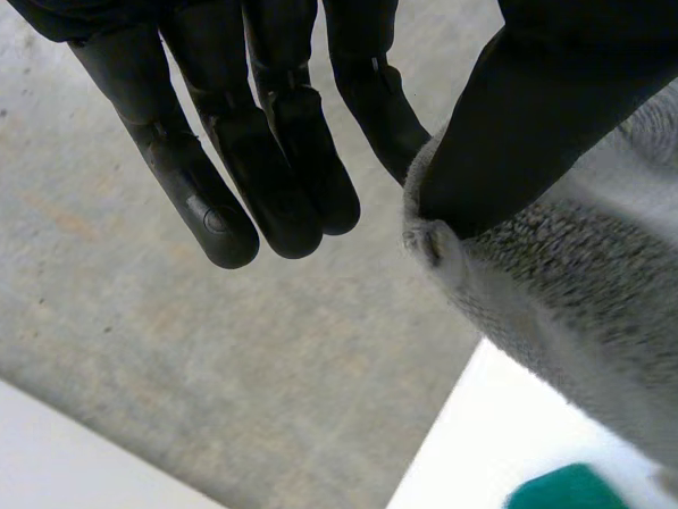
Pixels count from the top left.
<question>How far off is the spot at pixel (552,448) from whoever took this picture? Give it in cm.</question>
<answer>41.8 cm</answer>
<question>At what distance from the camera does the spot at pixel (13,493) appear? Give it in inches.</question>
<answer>18.6 in</answer>
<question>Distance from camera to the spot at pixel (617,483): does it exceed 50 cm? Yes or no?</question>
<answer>No</answer>
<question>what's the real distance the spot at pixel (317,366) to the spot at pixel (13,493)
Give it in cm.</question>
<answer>37.4 cm</answer>
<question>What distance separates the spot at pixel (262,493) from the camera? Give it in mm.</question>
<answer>618 mm</answer>
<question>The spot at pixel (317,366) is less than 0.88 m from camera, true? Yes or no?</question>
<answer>Yes</answer>
